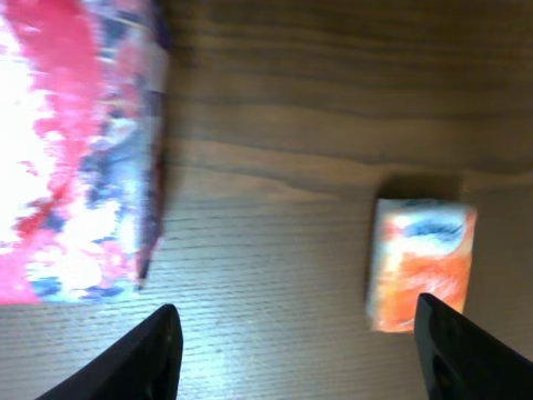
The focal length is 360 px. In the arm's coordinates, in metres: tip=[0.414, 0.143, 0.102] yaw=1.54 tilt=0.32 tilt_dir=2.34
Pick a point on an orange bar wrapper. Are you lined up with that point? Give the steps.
Orange bar wrapper: at (423, 231)
Spot straight below the gripper: (244, 223)
Gap right in the image ≈ 0.096 m
Gap up in the image ≈ -0.004 m
Image right, in the arm's axes = (cos(yaw), sin(yaw)) = (cos(1.54), sin(1.54)) = (0.031, 1.000)
Image up, in the arm's axes = (-sin(yaw), cos(yaw)) = (-1.000, 0.031)
Move = gap right · image right + gap up · image up = 0.096 · (0.031, 1.000) + (-0.004) · (-1.000, 0.031) = (0.007, 0.096) m
Target = tip + move = (0.414, 0.143) + (0.007, 0.096) = (0.421, 0.239) m
Length of the move = √(0.007² + 0.096²) = 0.096 m
Lined up (within 0.02 m)? 0.096 ≥ 0.02, so no
